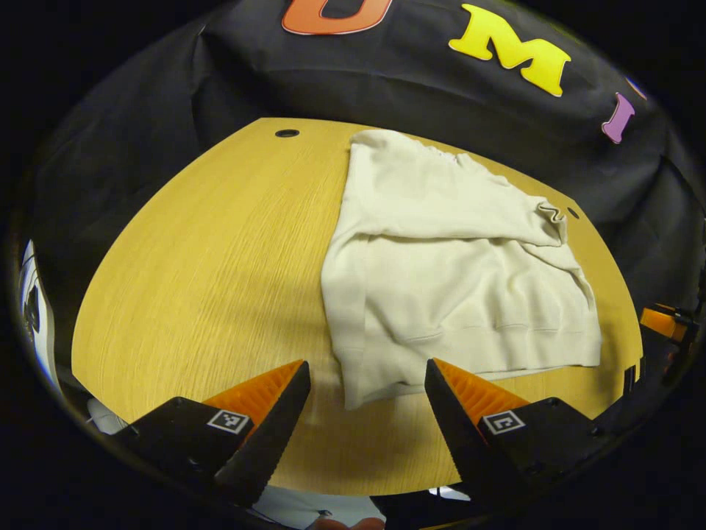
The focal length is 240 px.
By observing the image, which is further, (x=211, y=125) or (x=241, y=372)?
(x=211, y=125)

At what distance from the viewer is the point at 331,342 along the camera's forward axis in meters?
0.190

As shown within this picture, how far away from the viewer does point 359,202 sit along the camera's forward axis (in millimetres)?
272

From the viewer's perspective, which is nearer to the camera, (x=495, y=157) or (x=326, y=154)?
(x=326, y=154)

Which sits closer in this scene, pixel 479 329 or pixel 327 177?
pixel 479 329

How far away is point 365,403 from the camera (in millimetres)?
159

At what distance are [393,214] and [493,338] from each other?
19.2cm

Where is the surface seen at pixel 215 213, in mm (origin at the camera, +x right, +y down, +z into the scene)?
(-181, -76, 263)

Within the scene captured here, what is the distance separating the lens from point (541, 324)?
0.200 metres

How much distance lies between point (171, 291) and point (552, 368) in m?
0.440

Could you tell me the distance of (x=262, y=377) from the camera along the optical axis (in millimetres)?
117

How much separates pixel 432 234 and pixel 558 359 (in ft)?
0.794

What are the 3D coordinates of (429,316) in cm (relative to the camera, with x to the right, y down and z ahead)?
(6.9, 5.3, 20.0)

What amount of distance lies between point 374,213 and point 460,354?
0.196 m

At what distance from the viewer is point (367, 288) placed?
0.214 meters

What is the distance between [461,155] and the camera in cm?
43.5

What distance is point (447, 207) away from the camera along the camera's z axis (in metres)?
0.299

